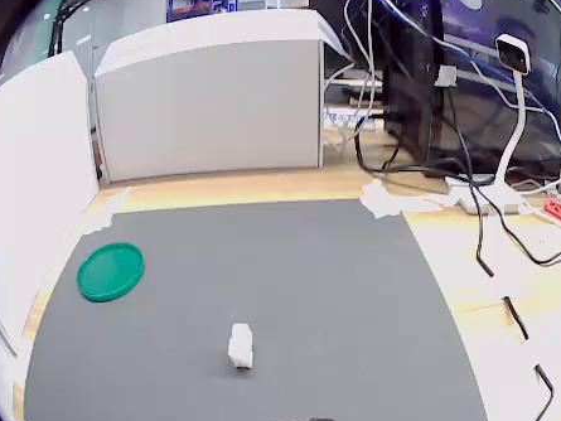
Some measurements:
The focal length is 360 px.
Estimate the camera's range to the spot at <154, 230>. approximately 38.4 centimeters
I'd like to know the distance between the spot at <218, 1> and the spot at <154, 230>. approximately 456.7 centimeters
Please identify which of the spot at <383, 120> and the spot at <330, 309> is nearest the camera. the spot at <330, 309>
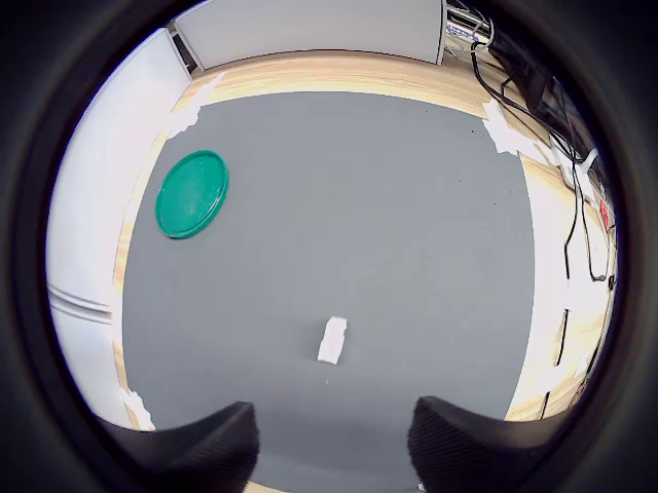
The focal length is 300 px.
Estimate the camera's range to the spot at <314, 98>. approximately 24.2 centimeters
I'd like to know the distance between the spot at <458, 124> and the spot at <443, 225>. approximately 11.0 centimeters
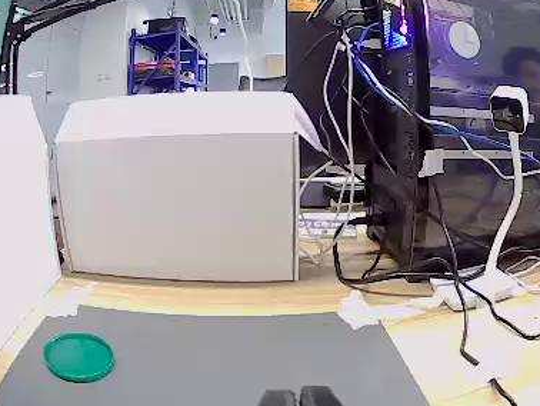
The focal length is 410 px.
Estimate the camera's range to the spot at <125, 70>. approximately 417.9 centimeters
I'd like to know the distance between the spot at <453, 169> and the spot at <502, 288>. approximately 17.2 centimeters
